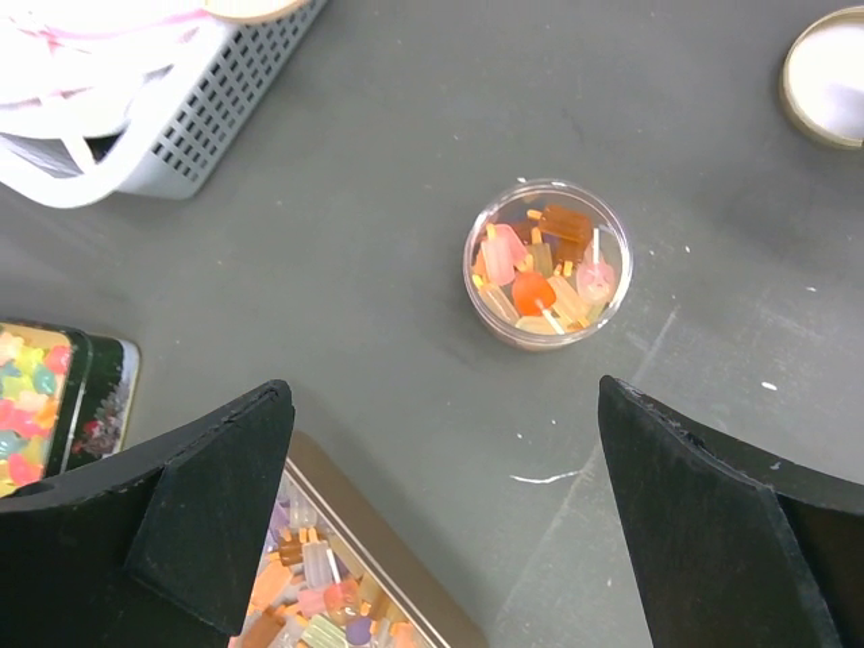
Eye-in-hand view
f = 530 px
> In the direction the gripper is pointing, how far off is the lid seen at (824, 68)? (Unit: cm)
24.1 cm
> The lid seen at (824, 68), left or right of the fingertips, and how much? (Unit: cm)
Right by 22.8 cm
